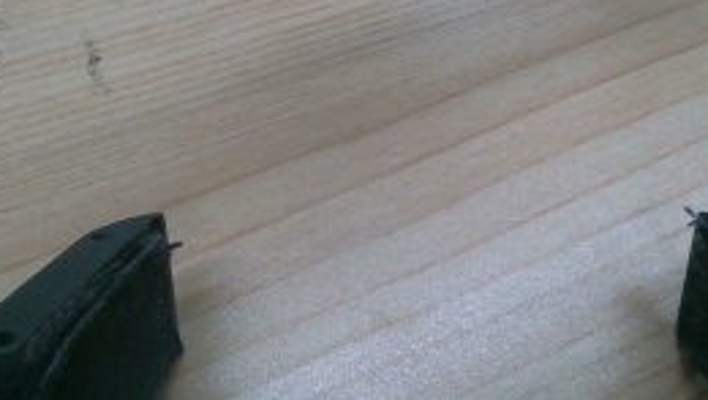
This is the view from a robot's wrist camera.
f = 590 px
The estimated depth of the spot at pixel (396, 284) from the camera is 4.1 in.
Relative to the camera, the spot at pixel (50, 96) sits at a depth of 4.9 in.
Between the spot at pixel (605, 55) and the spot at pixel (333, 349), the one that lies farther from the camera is the spot at pixel (605, 55).
